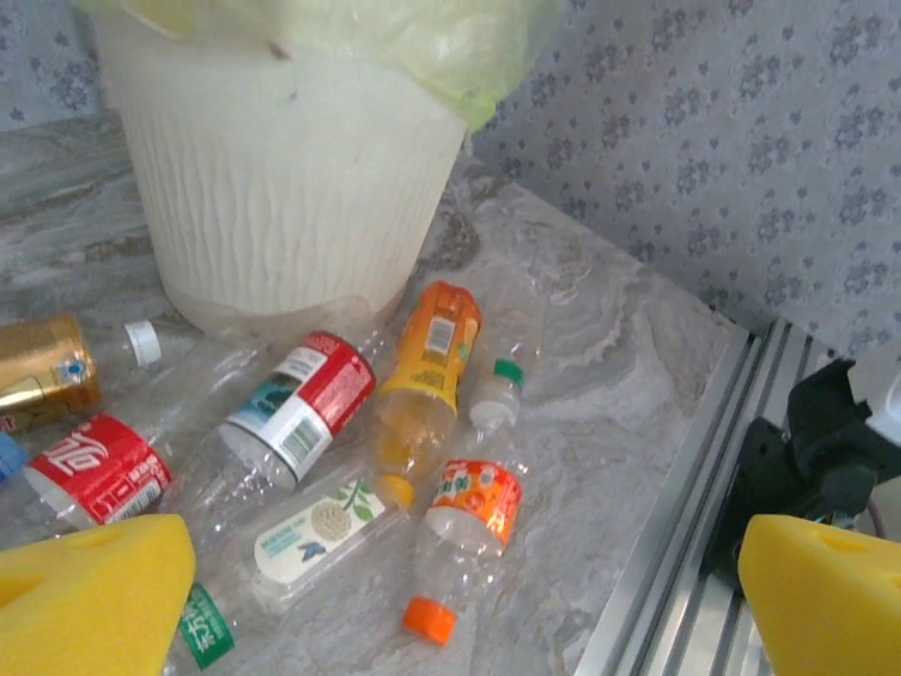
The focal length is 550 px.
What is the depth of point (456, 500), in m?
0.36
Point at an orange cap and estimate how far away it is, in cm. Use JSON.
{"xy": [427, 618], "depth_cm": 32.7}
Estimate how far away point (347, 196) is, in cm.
34.1
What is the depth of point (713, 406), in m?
0.57
